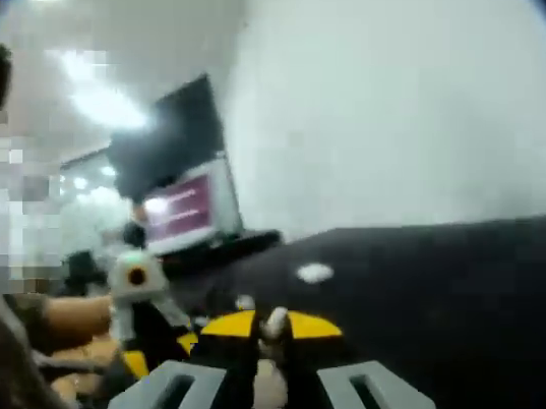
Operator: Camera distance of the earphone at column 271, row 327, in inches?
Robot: Roughly 4.2 inches.
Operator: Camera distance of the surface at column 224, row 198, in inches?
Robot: Roughly 102.4 inches.
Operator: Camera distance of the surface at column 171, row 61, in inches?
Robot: Roughly 62.5 inches.
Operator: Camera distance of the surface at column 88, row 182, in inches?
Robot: Roughly 87.1 inches.
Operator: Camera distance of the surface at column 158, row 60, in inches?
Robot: Roughly 59.3 inches.
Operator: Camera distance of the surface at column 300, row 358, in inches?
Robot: Roughly 2.6 inches.
